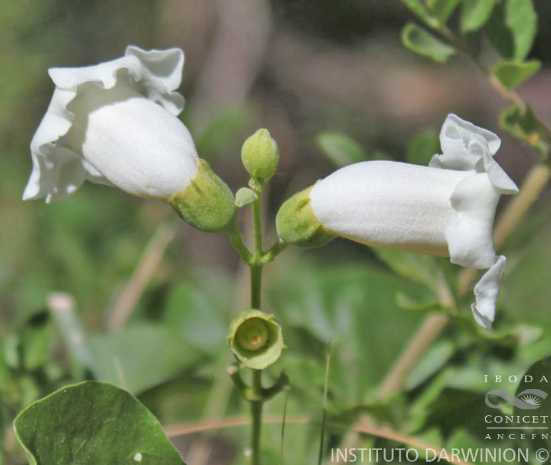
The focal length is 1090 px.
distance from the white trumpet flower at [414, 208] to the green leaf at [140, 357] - 103 mm
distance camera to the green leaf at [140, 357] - 286 mm
